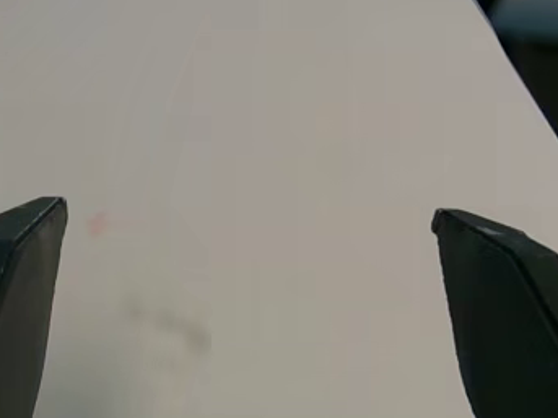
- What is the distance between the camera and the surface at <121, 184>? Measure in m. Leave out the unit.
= 0.271
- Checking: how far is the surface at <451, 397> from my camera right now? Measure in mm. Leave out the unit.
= 251
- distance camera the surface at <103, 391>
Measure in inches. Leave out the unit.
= 8.4
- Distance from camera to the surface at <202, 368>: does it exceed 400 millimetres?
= nope
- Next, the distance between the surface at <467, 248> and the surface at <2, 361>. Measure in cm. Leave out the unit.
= 7.9
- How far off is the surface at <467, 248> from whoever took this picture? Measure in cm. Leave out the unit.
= 11.7
